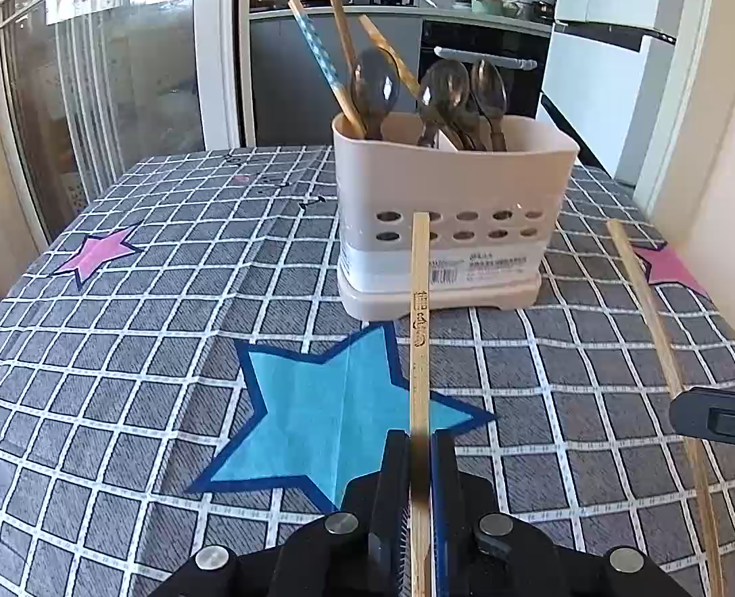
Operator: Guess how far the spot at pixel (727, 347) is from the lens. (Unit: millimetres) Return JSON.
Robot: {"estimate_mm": 258}
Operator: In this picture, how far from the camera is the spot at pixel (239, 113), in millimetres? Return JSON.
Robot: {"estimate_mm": 604}
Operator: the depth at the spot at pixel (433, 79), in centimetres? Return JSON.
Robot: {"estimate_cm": 25.1}
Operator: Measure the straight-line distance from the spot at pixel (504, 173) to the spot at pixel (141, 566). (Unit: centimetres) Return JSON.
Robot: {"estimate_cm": 29.7}
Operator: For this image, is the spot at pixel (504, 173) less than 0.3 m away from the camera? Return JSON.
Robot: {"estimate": true}
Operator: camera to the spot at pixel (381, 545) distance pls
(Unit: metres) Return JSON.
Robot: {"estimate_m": 0.071}
